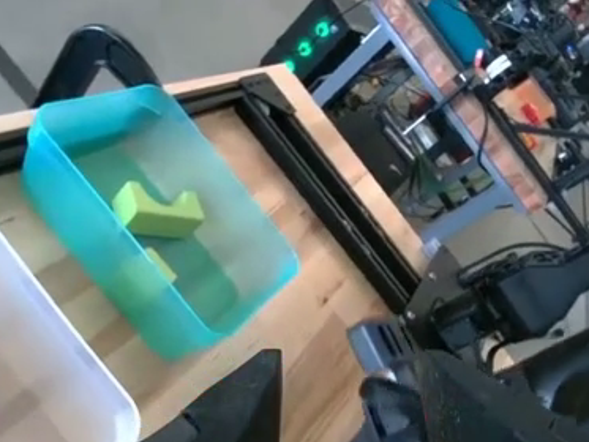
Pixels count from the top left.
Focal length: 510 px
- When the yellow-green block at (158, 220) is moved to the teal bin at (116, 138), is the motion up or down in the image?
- Up
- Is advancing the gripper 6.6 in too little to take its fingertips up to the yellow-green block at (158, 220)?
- Yep
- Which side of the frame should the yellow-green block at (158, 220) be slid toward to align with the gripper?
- Right
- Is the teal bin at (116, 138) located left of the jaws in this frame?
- Yep
